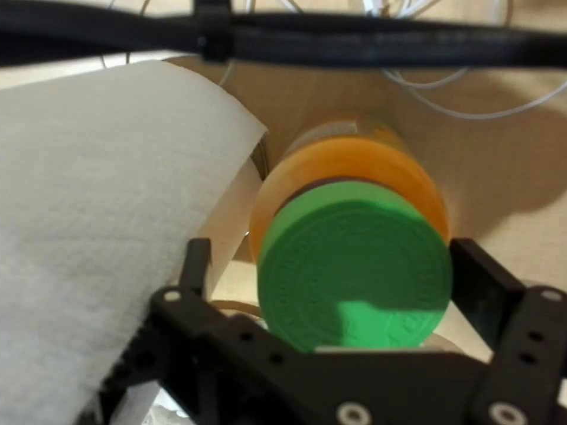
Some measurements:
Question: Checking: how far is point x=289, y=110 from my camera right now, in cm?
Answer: The camera is 33 cm from point x=289, y=110.

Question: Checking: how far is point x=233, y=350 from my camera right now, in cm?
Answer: The camera is 9 cm from point x=233, y=350.

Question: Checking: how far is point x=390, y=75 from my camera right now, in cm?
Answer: The camera is 31 cm from point x=390, y=75.

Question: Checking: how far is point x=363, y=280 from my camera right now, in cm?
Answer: The camera is 15 cm from point x=363, y=280.

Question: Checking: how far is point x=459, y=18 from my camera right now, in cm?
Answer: The camera is 30 cm from point x=459, y=18.

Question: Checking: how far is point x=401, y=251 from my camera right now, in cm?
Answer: The camera is 15 cm from point x=401, y=251.

